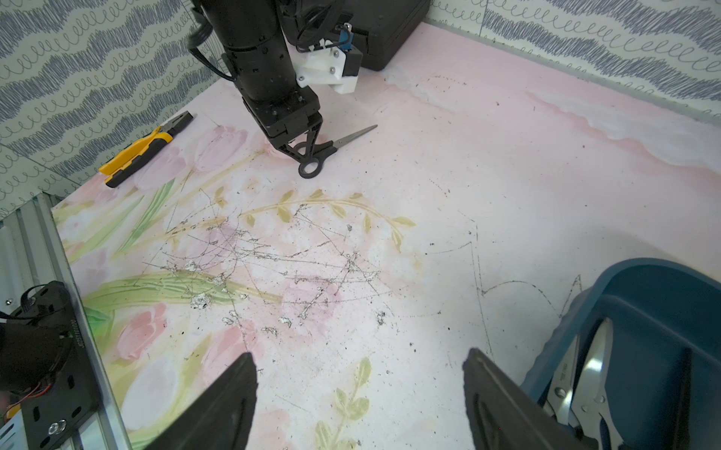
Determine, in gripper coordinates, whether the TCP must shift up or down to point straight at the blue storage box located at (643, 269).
down
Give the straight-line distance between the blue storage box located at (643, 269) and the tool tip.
10.4 inches
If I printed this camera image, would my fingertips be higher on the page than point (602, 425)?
yes
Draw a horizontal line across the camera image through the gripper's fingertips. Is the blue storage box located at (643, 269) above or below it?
above
